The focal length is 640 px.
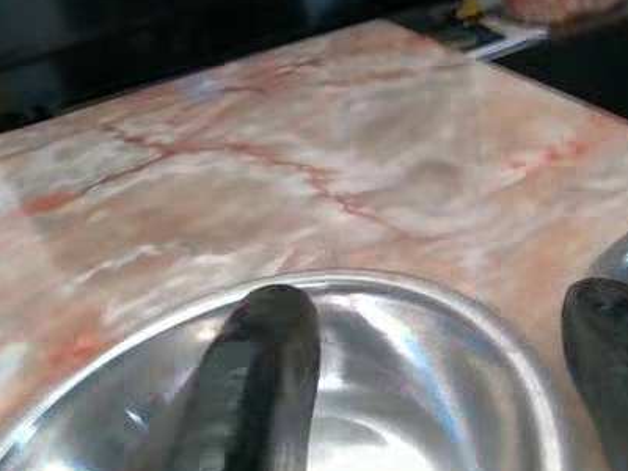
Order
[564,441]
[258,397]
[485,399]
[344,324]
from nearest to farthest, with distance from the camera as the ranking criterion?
1. [258,397]
2. [564,441]
3. [485,399]
4. [344,324]

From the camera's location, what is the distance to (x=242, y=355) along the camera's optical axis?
0.073 meters

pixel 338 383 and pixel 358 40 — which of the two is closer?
pixel 338 383

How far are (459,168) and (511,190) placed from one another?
50mm

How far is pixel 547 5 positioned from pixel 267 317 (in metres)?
1.345

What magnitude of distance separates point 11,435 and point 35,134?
2.202 feet

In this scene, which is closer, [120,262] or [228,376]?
[228,376]

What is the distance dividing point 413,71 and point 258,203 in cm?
25.5

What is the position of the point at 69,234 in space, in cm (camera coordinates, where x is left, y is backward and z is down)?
(17.8, -47.9, 0.0)

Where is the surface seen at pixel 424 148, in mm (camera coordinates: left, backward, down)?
(-78, -439, -61)

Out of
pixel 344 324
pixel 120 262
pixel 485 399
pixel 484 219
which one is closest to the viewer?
pixel 485 399

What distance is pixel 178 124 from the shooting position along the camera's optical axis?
661 millimetres

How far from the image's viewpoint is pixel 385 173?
1.381 ft

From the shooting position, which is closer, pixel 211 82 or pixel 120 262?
pixel 120 262

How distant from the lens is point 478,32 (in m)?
1.188

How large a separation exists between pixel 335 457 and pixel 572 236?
164 millimetres

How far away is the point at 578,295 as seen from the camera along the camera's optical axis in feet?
0.310

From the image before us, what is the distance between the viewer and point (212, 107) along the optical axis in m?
0.687

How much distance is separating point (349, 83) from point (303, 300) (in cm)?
55.3

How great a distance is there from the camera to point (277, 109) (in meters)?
0.616

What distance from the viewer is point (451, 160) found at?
409mm

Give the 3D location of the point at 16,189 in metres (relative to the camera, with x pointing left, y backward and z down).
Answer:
(0.278, -0.621, -0.043)

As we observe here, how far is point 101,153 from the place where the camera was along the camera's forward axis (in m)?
0.646
